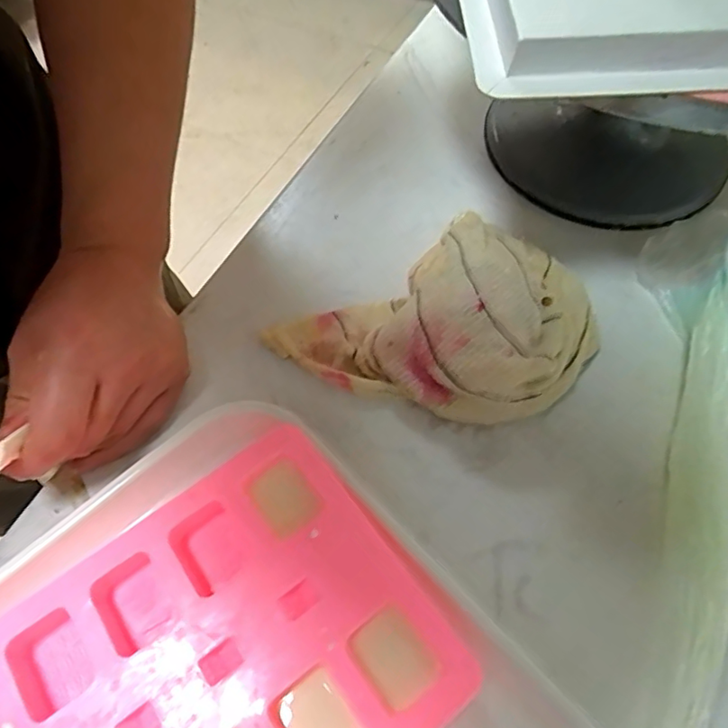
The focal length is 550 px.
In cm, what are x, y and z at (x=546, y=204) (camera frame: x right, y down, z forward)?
(13.0, -11.4, 39.3)

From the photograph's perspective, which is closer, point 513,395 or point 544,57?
point 544,57

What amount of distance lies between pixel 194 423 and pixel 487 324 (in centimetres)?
16.6

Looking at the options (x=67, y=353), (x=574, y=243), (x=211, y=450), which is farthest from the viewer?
(x=574, y=243)

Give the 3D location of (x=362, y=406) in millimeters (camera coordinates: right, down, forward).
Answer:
(-1, 25, 317)

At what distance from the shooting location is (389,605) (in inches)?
9.67

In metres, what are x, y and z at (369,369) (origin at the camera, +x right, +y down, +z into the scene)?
(0.003, 0.003, 0.317)

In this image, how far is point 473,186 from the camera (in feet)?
1.31

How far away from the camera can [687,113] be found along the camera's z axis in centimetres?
23.7

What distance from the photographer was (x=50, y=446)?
0.25m

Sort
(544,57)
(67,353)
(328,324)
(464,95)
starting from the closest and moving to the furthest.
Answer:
(544,57) → (67,353) → (328,324) → (464,95)

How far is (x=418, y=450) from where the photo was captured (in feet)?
1.01

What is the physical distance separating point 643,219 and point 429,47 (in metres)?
0.25

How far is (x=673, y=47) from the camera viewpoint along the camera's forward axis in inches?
8.95

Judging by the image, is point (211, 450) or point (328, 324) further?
point (328, 324)

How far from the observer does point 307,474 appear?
27.4cm

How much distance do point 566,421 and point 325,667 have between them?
0.18 metres

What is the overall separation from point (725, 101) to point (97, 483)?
0.35m

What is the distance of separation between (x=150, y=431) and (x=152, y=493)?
0.121ft

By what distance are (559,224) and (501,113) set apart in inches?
4.19

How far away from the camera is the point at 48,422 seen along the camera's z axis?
252 mm

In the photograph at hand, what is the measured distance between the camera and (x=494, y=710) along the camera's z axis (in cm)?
23.4

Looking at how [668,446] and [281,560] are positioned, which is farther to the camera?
[668,446]
